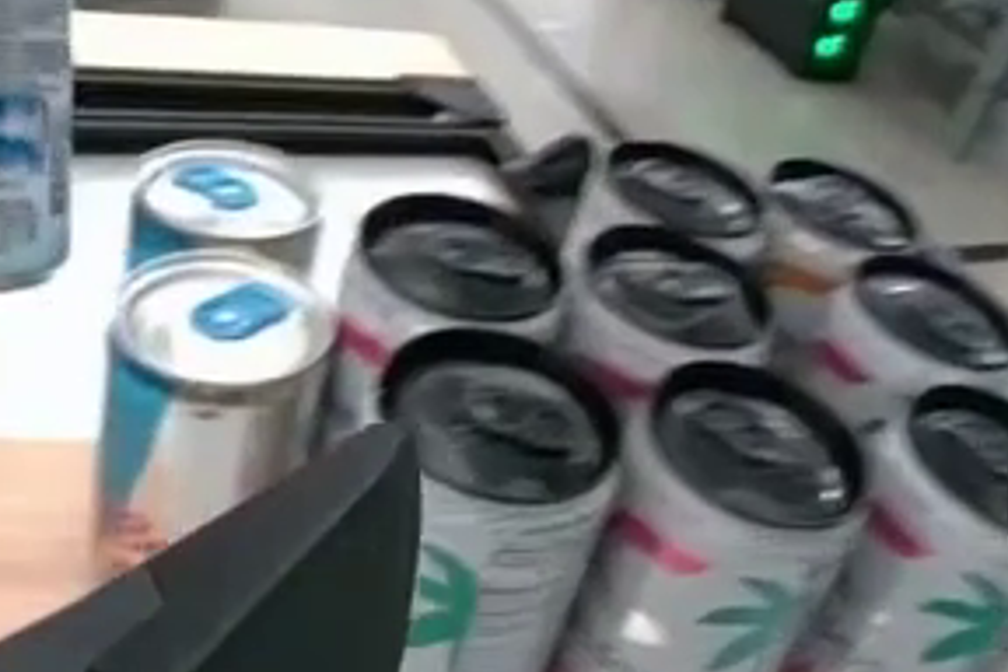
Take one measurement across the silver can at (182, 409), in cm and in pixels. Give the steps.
Real size ~ 4.7 cm
Edge pixels: (106, 402), (308, 422)
Size in the image = sqrt((308 - 106)**2 + (422 - 402)**2) = 203 px
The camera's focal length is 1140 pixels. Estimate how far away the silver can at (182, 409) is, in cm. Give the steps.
Depth = focal length * real size / size in the image = 1140 * 4.7 / 203 = 26.4 cm
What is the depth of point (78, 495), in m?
0.386
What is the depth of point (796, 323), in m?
0.350
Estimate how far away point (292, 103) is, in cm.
70.8
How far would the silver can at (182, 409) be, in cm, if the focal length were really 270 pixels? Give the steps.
Depth = focal length * real size / size in the image = 270 * 4.7 / 203 = 6.3 cm
